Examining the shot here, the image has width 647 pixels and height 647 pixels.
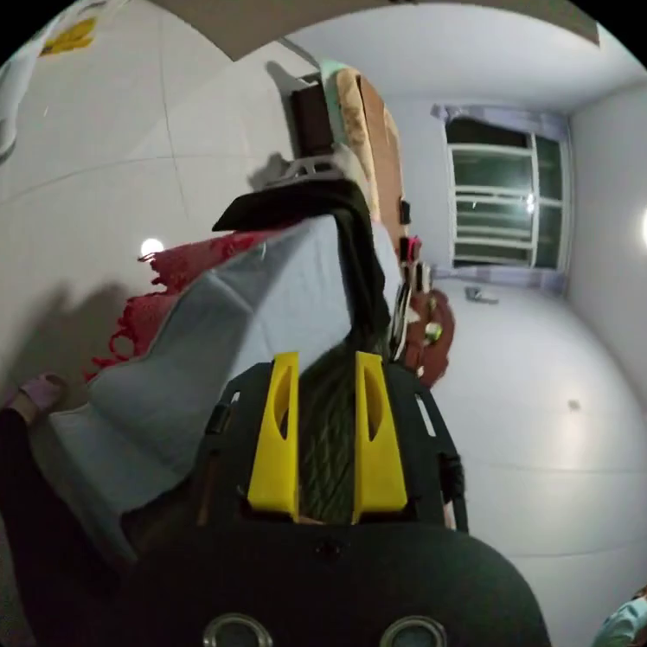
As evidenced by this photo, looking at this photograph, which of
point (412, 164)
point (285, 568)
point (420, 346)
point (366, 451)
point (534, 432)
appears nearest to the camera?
point (285, 568)

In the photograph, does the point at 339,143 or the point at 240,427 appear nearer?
the point at 240,427

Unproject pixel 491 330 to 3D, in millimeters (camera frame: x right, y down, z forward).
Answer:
(1753, 23, 2194)

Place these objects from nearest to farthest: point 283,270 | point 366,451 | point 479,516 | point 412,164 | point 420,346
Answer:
point 366,451 < point 283,270 < point 479,516 < point 420,346 < point 412,164

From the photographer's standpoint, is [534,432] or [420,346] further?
[420,346]

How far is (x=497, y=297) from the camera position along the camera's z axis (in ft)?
9.18

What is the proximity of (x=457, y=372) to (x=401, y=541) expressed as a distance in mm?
2061

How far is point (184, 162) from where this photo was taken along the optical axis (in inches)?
29.42

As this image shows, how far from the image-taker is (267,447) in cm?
6.9

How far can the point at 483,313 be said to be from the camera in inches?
99.31

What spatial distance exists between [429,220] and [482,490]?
10.646 feet

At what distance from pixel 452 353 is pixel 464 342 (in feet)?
0.81

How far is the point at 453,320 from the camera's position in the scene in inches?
97.54

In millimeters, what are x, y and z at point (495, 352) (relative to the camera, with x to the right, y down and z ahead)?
(1571, 215, 1892)

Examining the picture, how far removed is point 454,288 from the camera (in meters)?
3.23

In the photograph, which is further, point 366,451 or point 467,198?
point 467,198

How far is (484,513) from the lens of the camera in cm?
79.3

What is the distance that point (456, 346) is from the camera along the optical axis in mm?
2076

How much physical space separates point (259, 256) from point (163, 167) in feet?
2.84

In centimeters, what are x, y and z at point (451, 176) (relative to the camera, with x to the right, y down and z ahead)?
(167.1, -200.4, 269.8)

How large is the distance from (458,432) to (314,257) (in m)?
1.53

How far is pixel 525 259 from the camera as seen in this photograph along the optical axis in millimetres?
2802

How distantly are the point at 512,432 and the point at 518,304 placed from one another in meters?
2.17
